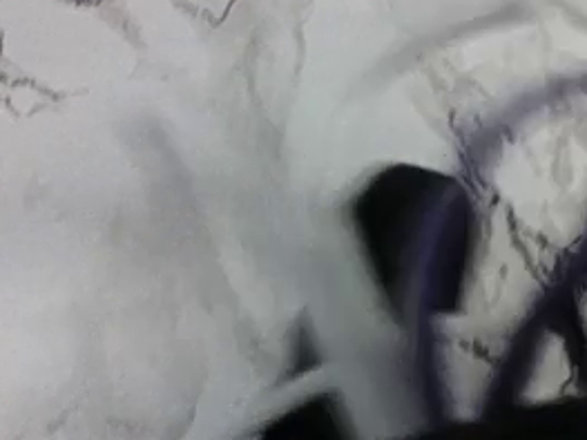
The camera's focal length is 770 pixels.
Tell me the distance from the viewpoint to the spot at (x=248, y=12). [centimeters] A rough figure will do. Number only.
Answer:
16
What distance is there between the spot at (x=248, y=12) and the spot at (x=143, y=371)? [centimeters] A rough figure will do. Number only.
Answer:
8
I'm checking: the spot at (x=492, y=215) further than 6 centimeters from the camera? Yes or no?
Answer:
yes
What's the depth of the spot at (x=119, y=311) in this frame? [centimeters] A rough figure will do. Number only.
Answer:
13
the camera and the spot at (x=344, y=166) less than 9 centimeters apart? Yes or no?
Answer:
no
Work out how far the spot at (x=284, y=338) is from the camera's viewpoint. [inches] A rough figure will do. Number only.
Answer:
5
